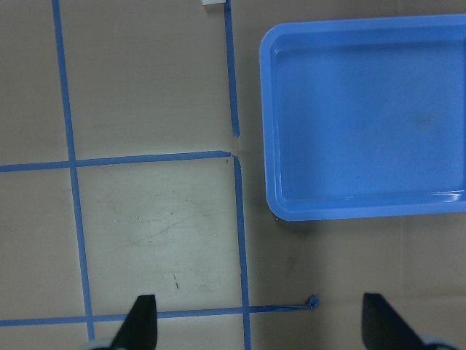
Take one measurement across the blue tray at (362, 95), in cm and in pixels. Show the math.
True span ~ 26.3 cm
Opposite edges: (362, 20), (371, 215)
Apparent span = sqrt((371 - 362)**2 + (215 - 20)**2) = 195 px
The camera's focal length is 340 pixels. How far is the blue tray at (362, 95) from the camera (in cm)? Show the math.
Depth = focal length * true span / apparent span = 340 * 26.3 / 195 = 45.9 cm
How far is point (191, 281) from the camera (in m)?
0.513
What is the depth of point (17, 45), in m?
0.481
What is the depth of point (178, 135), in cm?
49.2
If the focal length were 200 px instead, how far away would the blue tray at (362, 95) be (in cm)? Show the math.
Depth = focal length * true span / apparent span = 200 * 26.3 / 195 = 27.0 cm
